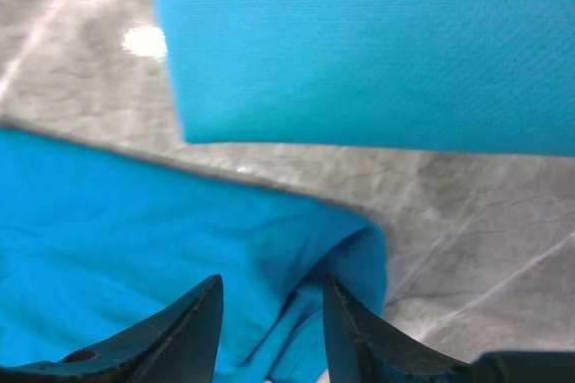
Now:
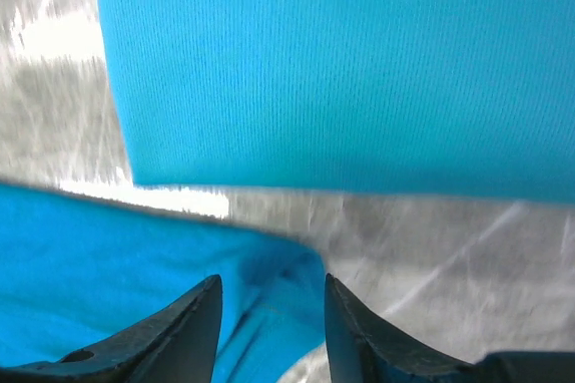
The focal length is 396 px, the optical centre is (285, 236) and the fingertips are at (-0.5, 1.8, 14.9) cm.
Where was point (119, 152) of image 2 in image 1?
[175, 108]
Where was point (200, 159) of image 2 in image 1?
[244, 118]
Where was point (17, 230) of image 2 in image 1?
[80, 189]
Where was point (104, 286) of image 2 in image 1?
[155, 252]
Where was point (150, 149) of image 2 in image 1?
[197, 107]
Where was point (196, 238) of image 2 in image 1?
[247, 203]
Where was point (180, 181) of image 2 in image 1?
[229, 140]
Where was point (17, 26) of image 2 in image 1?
out of view
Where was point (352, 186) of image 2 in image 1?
[424, 147]
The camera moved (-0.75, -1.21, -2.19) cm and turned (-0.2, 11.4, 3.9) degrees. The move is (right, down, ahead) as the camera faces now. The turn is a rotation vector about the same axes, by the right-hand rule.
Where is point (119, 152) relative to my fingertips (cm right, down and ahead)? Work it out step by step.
In image 1: (175, 108)
Lens distortion: small
Without the rotation = (175, 108) rotated by (0.2, -11.4, -3.9) degrees = (74, 107)
Disparity in x = 74 - 119 = -45 px
Pixels from centre = 74 - 285 = -211 px
Depth = (focal length * move right - pixels from centre * move ahead) / disparity = (396 * (-0.75) - (-211) * (-2.19)) / (-45) = (-297 - 462.09) / (-45) = -759.09 / (-45) = 16.9 cm
Right of the camera = (x - centre x) * depth / focal length = (119 - 285) * 16.9 / 396 = -7.1 cm
Down from the camera = (y - centre y) * depth / focal length = (152 - 236) * 16.9 / 396 = -3.6 cm
From the fingertips = (right, down, depth) - fingertips = (-7.1, -3.6, 16.9) - (-0.5, 1.8, 14.9) = (-6.6, -5.4, 2.0) cm
Would closing now pinch that exact spot? no
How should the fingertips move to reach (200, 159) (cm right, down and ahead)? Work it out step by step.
In image 1: (244, 118)
Lens distortion: small
Without the rotation = (244, 118) rotated by (0.2, -11.4, -3.9) degrees = (153, 117)
Disparity in x = 153 - 200 = -47 px
Pixels from centre = 153 - 285 = -132 px
Depth = (focal length * move right - pixels from centre * move ahead) / disparity = (396 * (-0.75) - (-132) * (-2.19)) / (-47) = (-297 - 289.08) / (-47) = -586.08 / (-47) = 12.5 cm
Right of the camera = (x - centre x) * depth / focal length = (200 - 285) * 12.5 / 396 = -2.7 cm
Down from the camera = (y - centre y) * depth / focal length = (159 - 236) * 12.5 / 396 = -2.4 cm
From the fingertips = (right, down, depth) - fingertips = (-2.7, -2.4, 12.5) - (-0.5, 1.8, 14.9) = (-2.2, -4.2, -2.4) cm
Would closing now pinch that exact spot? no
